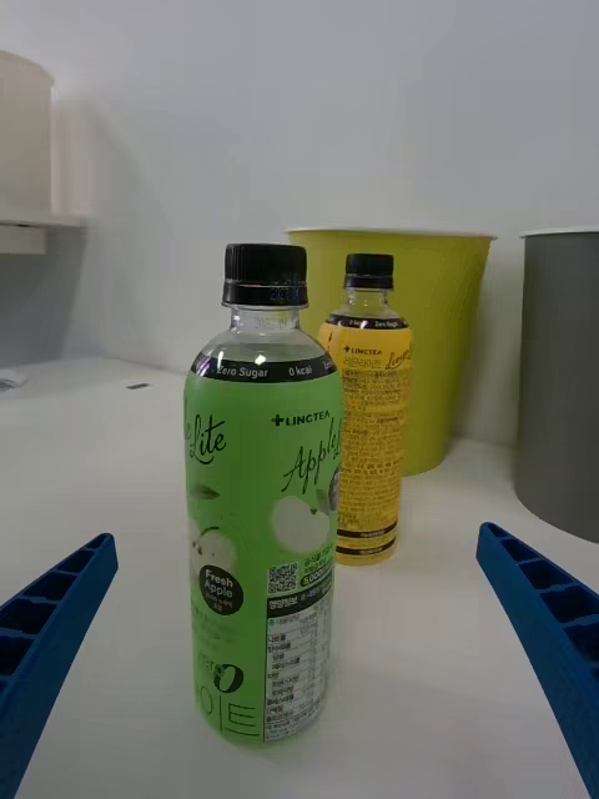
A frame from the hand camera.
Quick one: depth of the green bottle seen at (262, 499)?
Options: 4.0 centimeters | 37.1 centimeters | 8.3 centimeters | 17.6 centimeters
17.6 centimeters
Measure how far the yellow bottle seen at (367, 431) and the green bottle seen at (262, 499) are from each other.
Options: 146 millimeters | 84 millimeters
146 millimeters
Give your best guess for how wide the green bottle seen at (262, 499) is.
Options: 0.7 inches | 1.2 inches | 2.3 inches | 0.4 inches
2.3 inches
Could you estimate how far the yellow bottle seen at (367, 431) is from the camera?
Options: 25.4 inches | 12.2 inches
12.2 inches
